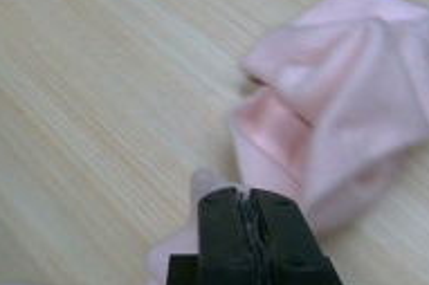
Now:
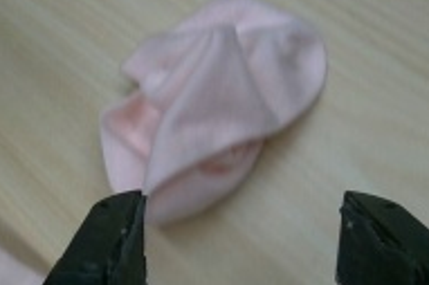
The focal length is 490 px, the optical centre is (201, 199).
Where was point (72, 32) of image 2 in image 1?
[179, 22]
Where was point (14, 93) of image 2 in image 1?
[118, 86]
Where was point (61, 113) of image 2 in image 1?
[172, 110]
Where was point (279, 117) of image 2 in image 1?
out of view
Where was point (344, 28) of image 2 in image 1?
out of view
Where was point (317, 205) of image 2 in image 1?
out of view
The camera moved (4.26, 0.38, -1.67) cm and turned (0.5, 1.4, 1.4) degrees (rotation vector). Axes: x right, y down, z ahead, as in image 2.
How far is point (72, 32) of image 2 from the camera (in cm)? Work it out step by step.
Same point in image 1: (179, 22)
Lens distortion: small
Without the rotation = (179, 22) rotated by (-0.5, -1.4, -1.4) degrees = (163, 27)
Shift in x = 163 − 72 = 91 px
Pixels from centre = 163 − 201 = -38 px
Depth = (focal length × move right − pixels from centre × move ahead) ÷ shift = (490 × 4.26 − (-38) × (-1.67)) ÷ 91 = (2087.4 − 63.46) ÷ 91 = 2023.94 ÷ 91 = 22.2 cm
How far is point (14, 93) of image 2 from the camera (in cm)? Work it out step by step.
Same point in image 1: (118, 86)
Lens distortion: small
Without the rotation = (118, 86) rotated by (-0.5, -1.4, -1.4) degrees = (103, 92)
Shift in x = 103 − 14 = 89 px
Pixels from centre = 103 − 201 = -98 px
Depth = (focal length × move right − pixels from centre × move ahead) ÷ shift = (490 × 4.26 − (-98) × (-1.67)) ÷ 89 = (2087.4 − 163.66) ÷ 89 = 1923.74 ÷ 89 = 21.6 cm
